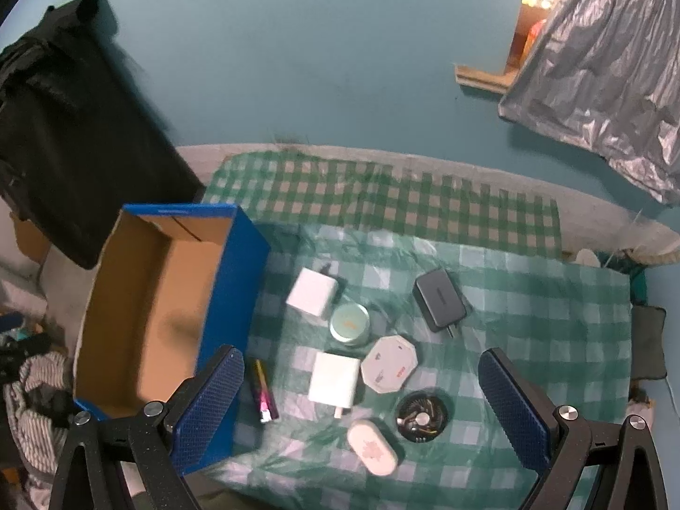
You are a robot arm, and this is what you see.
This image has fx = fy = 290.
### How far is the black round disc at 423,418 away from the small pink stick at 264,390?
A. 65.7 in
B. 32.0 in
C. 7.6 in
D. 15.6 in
C

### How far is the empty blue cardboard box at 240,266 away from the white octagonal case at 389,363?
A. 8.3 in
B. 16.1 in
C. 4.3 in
A

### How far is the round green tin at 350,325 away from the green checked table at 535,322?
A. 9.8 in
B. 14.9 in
A

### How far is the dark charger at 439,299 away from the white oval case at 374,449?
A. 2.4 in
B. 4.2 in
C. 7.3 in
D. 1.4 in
C

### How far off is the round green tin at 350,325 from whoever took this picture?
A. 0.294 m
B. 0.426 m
A

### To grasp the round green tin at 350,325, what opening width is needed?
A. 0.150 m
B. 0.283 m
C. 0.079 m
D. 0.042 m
D

